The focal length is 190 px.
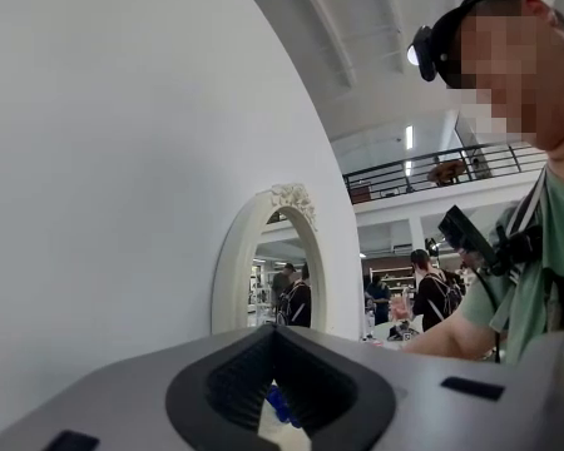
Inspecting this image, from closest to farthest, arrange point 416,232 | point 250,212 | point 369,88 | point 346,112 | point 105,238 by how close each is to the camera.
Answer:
1. point 105,238
2. point 250,212
3. point 416,232
4. point 369,88
5. point 346,112

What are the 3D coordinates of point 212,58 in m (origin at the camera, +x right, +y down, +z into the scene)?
(-0.193, -0.485, 0.423)

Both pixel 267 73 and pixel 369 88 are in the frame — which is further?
pixel 369 88

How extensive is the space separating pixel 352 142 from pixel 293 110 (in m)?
5.460

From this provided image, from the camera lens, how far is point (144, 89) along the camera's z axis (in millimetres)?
251

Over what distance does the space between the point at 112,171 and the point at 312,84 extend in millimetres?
5415

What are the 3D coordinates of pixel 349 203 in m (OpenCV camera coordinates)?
(0.700, -0.231, 1.925)

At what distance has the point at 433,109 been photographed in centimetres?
399.4

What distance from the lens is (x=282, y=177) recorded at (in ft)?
2.172

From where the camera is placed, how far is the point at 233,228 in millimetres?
384

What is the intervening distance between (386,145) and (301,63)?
3627 millimetres

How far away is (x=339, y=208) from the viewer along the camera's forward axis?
4.672 ft

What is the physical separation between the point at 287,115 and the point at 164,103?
0.667m

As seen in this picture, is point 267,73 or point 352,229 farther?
point 352,229

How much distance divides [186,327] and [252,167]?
418 mm

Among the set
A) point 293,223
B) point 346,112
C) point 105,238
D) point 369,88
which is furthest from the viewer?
point 346,112

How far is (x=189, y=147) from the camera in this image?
0.333m

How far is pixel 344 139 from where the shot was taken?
5.477 m

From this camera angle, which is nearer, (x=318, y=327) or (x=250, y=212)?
(x=250, y=212)

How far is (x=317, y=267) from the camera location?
0.718m

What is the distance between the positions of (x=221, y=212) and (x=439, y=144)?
7495 millimetres

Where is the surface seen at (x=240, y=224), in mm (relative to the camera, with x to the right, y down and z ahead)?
(-87, -2, 387)

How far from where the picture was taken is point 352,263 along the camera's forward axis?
1.566 meters
